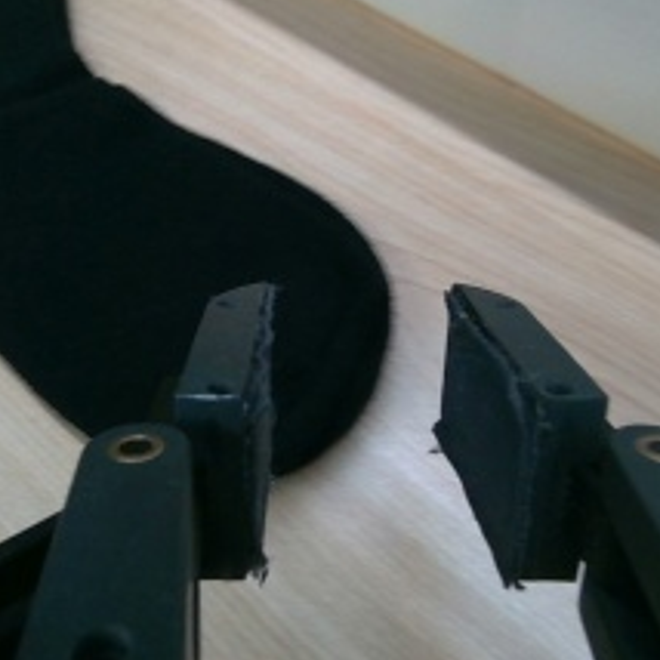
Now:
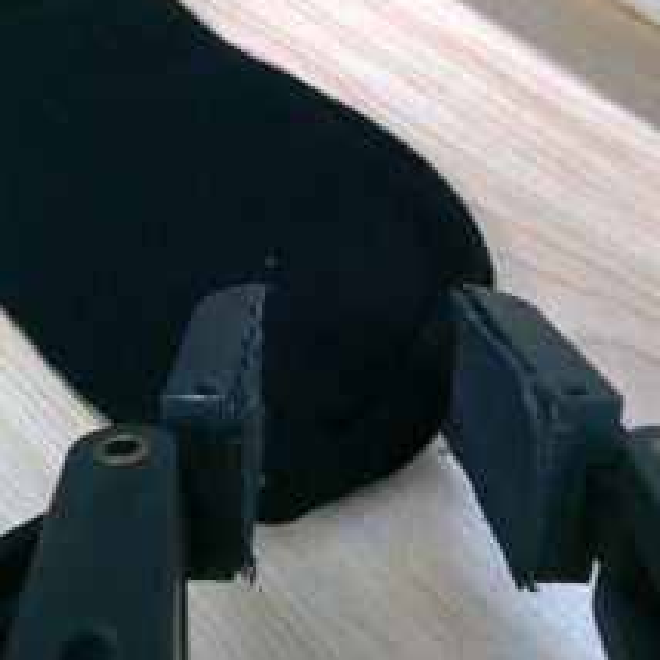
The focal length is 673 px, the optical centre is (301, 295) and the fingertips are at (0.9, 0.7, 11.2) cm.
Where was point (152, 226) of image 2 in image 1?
[118, 275]
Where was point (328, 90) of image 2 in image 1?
[260, 158]
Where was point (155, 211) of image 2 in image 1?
[121, 263]
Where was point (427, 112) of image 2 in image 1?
[343, 170]
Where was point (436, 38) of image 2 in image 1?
[350, 110]
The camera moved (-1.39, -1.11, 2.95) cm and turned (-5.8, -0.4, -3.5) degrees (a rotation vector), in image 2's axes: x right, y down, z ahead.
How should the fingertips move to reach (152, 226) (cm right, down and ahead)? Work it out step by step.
Match in image 1: (118, 275)
Lens distortion: small
Without the rotation = (118, 275) rotated by (5.8, 0.4, 3.5) degrees = (125, 195)
Shift in y = 195 − 226 = -31 px
Pixels from centre = 195 − 295 = -100 px
Depth = (focal length × move down − pixels from centre × move ahead) / shift = (673 × (-1.11) − (-100) × 2.95) / (-31) = (-747.03 − (-295)) / (-31) = -452.03 / (-31) = 14.6 cm
Right of the camera = (x − centre x) × depth / focal length = (152 − 301) × 14.6 / 673 = -3.2 cm
Down from the camera = (y − centre y) × depth / focal length = (226 − 295) × 14.6 / 673 = -1.5 cm
From the fingertips = (right, down, depth) − fingertips = (-3.2, -1.5, 14.6) − (0.9, 0.7, 11.2) = (-4.1, -2.2, 3.4) cm
If I closed now, would that point be between the fingertips? no
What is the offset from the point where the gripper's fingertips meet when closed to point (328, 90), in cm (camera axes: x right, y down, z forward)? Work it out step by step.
Match in image 1: (260, 158)
Lens distortion: small
Without the rotation = (260, 158) rotated by (5.8, 0.4, 3.5) degrees = (274, 83)
Shift in x = 274 − 328 = -54 px
Pixels from centre = 274 − 301 = -27 px
Depth = (focal length × move right − pixels from centre × move ahead) / shift = (673 × (-1.39) − (-27) × 2.95) / (-54) = (-935.47 − (-79.65)) / (-54) = -855.82 / (-54) = 15.8 cm
Right of the camera = (x − centre x) × depth / focal length = (328 − 301) × 15.8 / 673 = 0.6 cm
Down from the camera = (y − centre y) × depth / focal length = (90 − 295) × 15.8 / 673 = -4.8 cm
From the fingertips = (right, down, depth) − fingertips = (0.6, -4.8, 15.8) − (0.9, 0.7, 11.2) = (-0.3, -5.5, 4.6) cm
If I closed now, would that point be between the fingertips? no
